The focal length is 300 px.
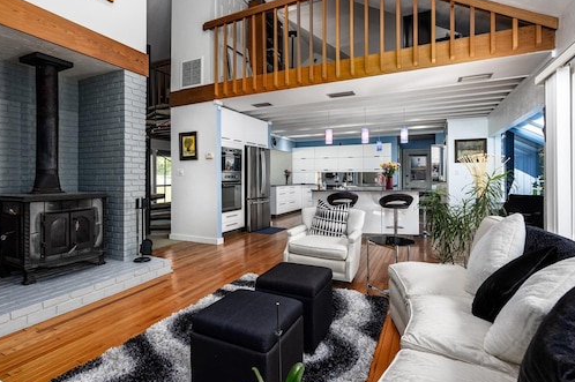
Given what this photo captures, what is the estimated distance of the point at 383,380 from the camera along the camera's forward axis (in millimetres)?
1187

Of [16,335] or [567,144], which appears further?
[567,144]

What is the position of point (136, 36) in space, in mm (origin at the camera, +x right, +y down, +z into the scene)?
(-1863, -1912, 3537)

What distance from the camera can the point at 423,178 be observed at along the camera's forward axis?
1021 centimetres

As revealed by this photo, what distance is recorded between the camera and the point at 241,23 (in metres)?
5.09

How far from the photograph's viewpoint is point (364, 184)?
33.1ft

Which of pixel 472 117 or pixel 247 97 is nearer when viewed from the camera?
pixel 247 97

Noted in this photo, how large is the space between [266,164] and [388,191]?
258 cm

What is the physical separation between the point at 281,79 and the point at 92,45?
7.96 ft

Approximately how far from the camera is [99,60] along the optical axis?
3114mm

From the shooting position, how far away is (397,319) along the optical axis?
2.30 metres

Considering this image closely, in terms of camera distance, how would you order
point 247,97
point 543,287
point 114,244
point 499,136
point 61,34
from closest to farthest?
point 543,287, point 61,34, point 114,244, point 247,97, point 499,136

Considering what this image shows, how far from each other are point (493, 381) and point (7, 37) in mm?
4122

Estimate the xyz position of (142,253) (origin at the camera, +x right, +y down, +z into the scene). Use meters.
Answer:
(-1.75, 0.74, 3.61)

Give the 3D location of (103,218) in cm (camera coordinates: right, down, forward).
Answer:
(-210, 31, 336)

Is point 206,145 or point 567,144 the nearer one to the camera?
point 567,144

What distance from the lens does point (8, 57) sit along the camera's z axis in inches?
117

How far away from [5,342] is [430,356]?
272 cm

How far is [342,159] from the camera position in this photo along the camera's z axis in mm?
9922

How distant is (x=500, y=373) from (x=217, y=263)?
322cm

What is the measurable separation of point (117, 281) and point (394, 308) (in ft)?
8.41

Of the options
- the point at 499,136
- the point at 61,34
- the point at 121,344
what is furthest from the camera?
the point at 499,136

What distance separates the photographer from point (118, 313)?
2.55 m
